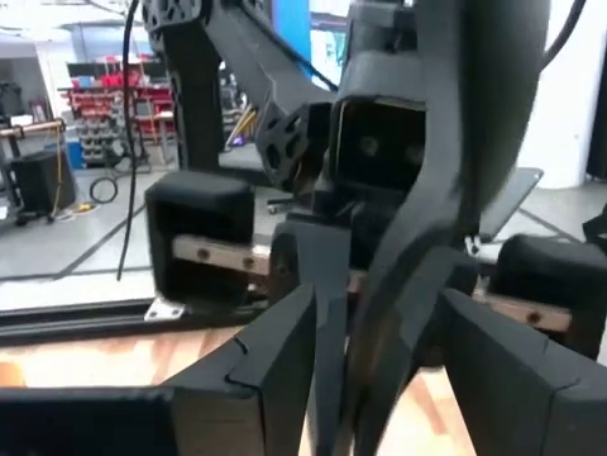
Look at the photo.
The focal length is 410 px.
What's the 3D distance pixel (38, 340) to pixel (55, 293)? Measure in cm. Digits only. 12.8
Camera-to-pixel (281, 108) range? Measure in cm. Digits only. 28.7
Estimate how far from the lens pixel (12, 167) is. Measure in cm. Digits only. 370.6
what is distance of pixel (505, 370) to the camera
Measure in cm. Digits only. 6.8
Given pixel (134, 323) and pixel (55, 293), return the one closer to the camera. pixel (134, 323)
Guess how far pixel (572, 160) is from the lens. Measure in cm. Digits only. 338.6
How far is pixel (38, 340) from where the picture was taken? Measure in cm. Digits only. 57.9
